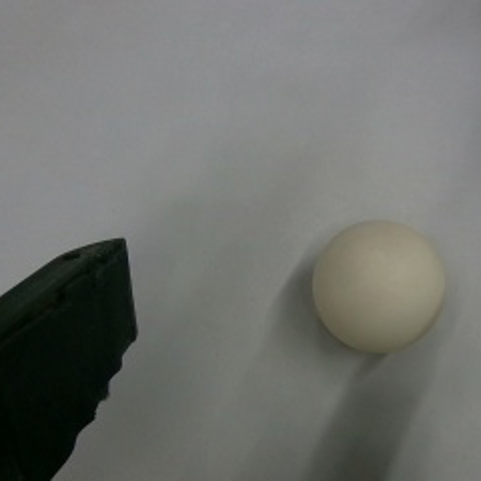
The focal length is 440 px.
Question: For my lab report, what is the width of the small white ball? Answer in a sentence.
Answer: From the image, the width of the small white ball is estimated at 39 millimetres.

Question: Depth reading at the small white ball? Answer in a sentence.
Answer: The distance from the camera to the small white ball comes out to 119 millimetres.

